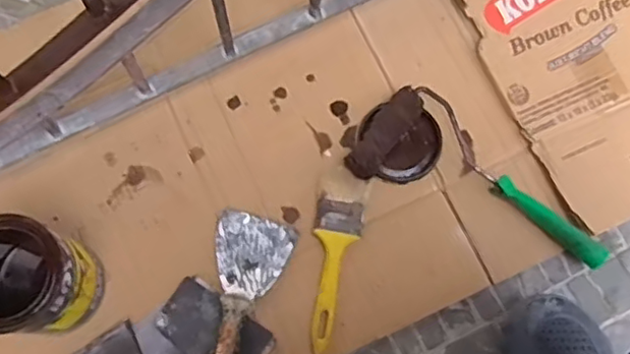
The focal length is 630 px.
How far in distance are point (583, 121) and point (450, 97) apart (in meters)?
0.153

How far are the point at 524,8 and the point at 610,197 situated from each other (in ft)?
0.810

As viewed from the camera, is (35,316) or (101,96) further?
(101,96)

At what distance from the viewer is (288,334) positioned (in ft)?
2.204

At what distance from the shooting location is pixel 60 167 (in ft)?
2.374

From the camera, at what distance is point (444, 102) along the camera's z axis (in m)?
0.723

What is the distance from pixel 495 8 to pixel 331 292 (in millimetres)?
394

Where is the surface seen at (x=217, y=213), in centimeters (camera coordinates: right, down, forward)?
(-11.0, 4.1, 70.7)

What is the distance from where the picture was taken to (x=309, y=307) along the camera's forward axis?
2.219 feet

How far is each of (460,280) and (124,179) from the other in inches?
15.56

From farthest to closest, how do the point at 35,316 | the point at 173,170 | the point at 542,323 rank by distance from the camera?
the point at 173,170 → the point at 542,323 → the point at 35,316

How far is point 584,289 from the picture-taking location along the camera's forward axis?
2.350ft

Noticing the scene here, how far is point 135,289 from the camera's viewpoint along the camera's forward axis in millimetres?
685

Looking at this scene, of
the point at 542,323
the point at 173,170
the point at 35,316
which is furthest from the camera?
the point at 173,170

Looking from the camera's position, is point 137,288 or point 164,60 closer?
point 137,288

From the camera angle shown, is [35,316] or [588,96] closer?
[35,316]

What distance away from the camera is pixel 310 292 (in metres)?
0.679

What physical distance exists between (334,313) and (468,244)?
0.170 m

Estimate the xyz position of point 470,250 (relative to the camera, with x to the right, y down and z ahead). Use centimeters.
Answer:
(17.3, 8.2, 70.3)

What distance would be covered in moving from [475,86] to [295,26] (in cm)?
22.5

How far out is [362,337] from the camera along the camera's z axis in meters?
0.682

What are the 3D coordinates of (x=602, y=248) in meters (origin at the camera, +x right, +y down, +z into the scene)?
(0.315, 0.079, 0.696)

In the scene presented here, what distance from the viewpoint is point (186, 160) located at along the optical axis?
0.724 meters
